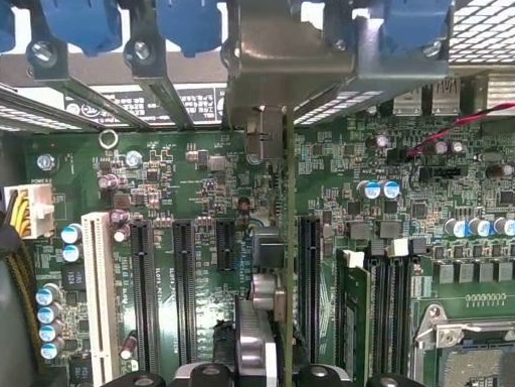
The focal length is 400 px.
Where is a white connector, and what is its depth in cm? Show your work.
Pixel: (39, 194)
Edges: (27, 185), (33, 238)
Size in the image = sqrt((33 - 27)^2 + (238 - 185)^2) = 53 px
Actual size: about 2.3 cm
Distance from the camera = focal length * actual size / size in the image = 400 * 2.3 / 53 = 17.4 cm
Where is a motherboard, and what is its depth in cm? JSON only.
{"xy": [423, 259], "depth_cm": 20.2}
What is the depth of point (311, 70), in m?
0.084
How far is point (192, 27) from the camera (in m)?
0.072
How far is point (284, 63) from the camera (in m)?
0.083
